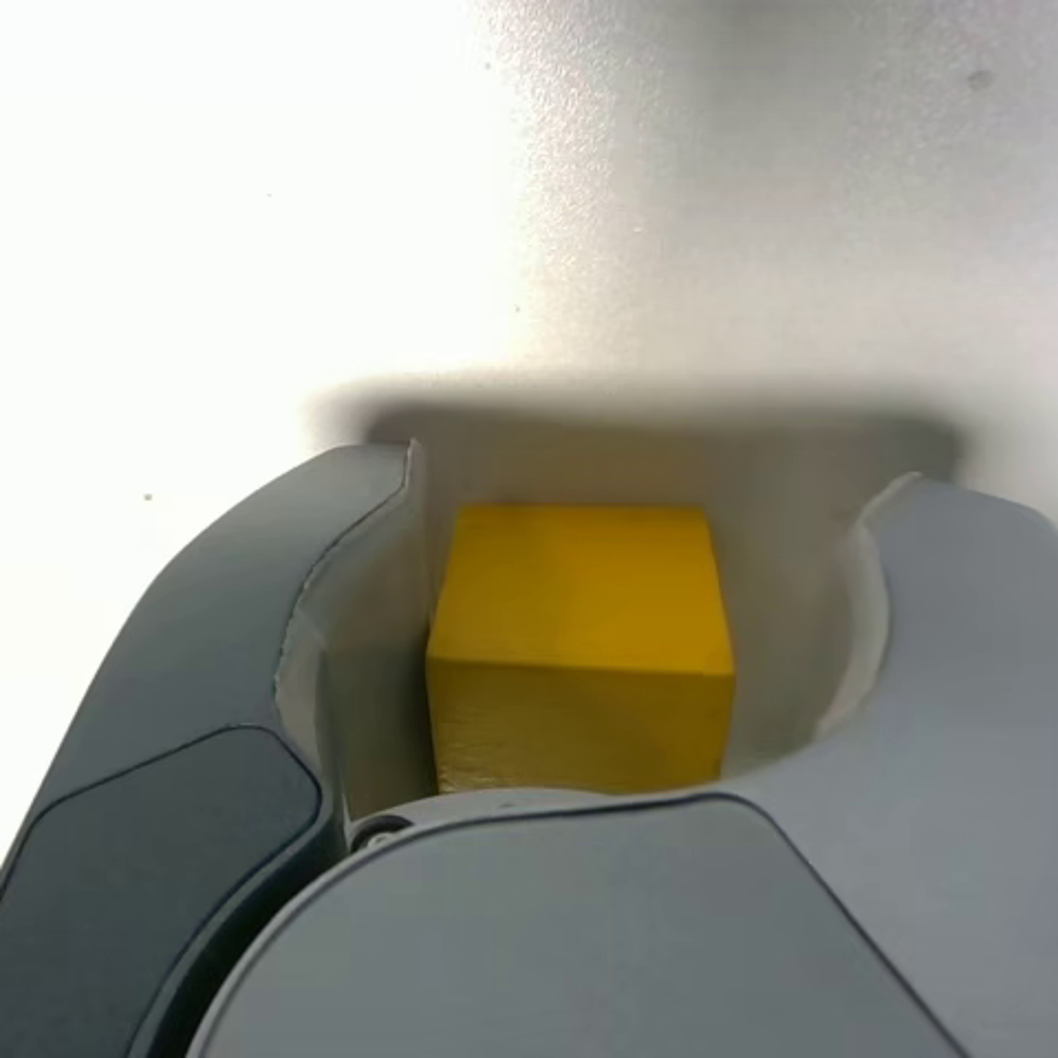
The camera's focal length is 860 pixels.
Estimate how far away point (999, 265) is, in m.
0.112
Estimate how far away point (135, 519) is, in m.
0.162
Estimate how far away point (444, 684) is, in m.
0.116
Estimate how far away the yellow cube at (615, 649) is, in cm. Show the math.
Actual span ≈ 4.0 cm
Endpoints: (428, 649), (732, 649)
Span in pixels = 732 - 428 = 304 px
Distance = focal length × actual span / span in pixels = 860 × 4.0 / 304 = 11.3 cm
